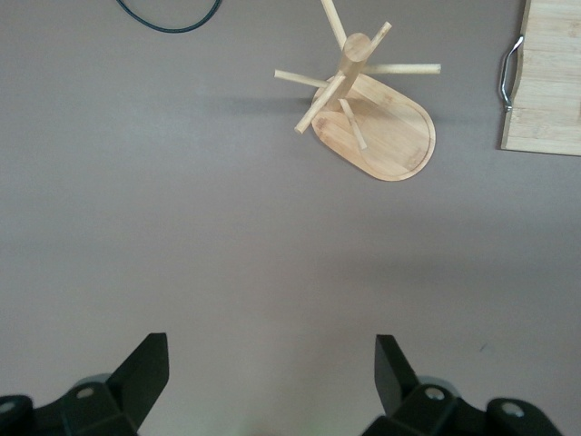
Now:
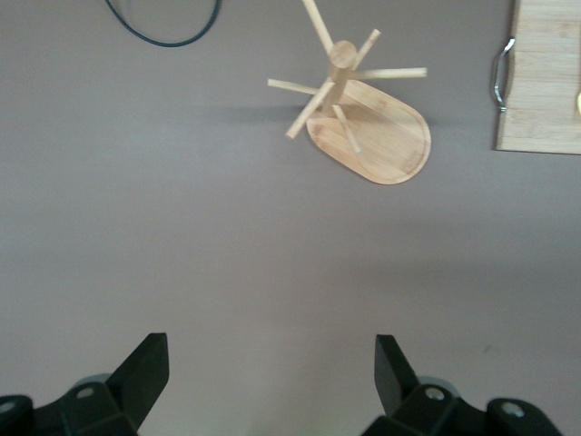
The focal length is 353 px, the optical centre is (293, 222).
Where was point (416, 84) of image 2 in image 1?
[422, 81]
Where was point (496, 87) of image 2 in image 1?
[502, 86]
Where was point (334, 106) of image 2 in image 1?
[341, 100]
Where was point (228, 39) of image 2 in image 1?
[232, 27]
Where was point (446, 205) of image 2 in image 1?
[448, 204]
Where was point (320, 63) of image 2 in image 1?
[325, 55]
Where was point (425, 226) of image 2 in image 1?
[426, 224]
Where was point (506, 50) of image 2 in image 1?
[514, 48]
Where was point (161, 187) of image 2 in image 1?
[159, 178]
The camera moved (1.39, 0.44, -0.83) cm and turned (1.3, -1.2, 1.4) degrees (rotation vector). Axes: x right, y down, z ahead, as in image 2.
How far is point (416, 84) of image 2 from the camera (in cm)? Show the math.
Same point in image 1: (422, 81)
Lens distortion: small
Corrected for the turn = (422, 81) rotated by (-1.3, 1.2, -1.4) degrees = (426, 86)
Disparity in x = 426 - 416 = 10 px
Pixels from centre = 426 - 293 = 133 px
Depth = (focal length · move right - pixels from centre · move ahead) / disparity = (353 · 1.39 - 133 · (-0.83)) / 10 = (490.67 - (-110.39)) / 10 = 601.06 / 10 = 60.1 cm
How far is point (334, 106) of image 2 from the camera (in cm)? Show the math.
Same point in image 1: (341, 100)
Lens distortion: small
Corrected for the turn = (341, 100) rotated by (-1.3, 1.2, -1.4) degrees = (345, 107)
Disparity in x = 345 - 334 = 11 px
Pixels from centre = 345 - 293 = 52 px
Depth = (focal length · move right - pixels from centre · move ahead) / disparity = (353 · 1.39 - 52 · (-0.83)) / 11 = (490.67 - (-43.16)) / 11 = 533.83 / 11 = 48.5 cm
